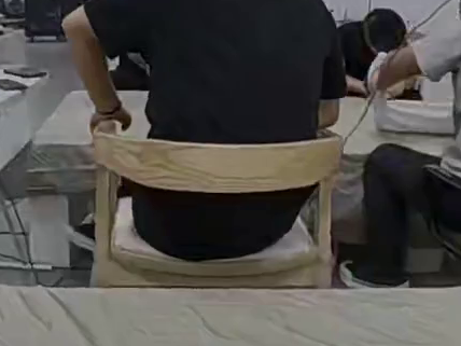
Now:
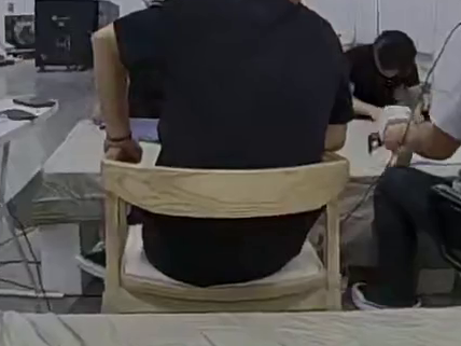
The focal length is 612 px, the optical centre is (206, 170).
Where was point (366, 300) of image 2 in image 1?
[354, 278]
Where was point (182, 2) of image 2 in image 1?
out of view
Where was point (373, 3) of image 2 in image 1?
out of view
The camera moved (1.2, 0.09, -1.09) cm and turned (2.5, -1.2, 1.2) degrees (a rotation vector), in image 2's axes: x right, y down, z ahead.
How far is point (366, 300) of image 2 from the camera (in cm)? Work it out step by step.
Match in image 1: (354, 278)
Lens distortion: too large to triangulate
Estimated depth: about 212.9 cm
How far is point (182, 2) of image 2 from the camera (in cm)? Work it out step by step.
Match in image 1: out of view, so can't triangulate
Estimated depth: about 125.2 cm
